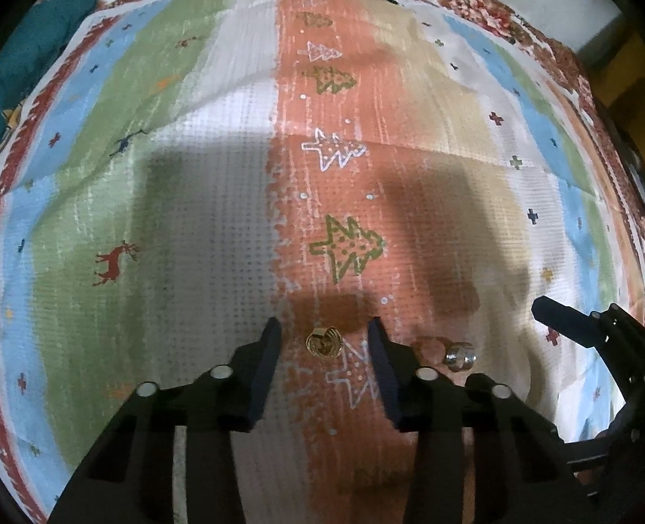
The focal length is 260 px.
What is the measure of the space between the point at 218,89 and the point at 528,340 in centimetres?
31.2

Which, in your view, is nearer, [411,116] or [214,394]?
[214,394]

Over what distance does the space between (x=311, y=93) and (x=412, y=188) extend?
0.10 metres

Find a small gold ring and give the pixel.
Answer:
[324, 342]

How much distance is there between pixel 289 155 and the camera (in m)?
0.15

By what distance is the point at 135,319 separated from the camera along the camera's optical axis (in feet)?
0.37

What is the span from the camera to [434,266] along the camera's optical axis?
15.1 cm

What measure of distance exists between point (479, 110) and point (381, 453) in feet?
1.03

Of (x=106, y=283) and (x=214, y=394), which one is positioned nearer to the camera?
(x=214, y=394)

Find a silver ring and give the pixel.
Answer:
(459, 356)

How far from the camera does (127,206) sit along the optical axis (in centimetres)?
12.5

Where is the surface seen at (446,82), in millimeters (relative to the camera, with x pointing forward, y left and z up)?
(208, -135, 195)

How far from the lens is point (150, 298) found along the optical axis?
118 mm

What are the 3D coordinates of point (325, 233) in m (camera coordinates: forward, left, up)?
(0.144, -0.001, 0.016)

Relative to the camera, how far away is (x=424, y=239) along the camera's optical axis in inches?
6.07

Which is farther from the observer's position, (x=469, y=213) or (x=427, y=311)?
(x=469, y=213)

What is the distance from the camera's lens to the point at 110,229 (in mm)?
120

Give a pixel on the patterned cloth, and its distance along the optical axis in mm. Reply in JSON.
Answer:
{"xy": [184, 237], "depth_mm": 129}

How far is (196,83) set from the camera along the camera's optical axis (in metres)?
0.15

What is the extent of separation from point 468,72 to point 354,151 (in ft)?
0.85
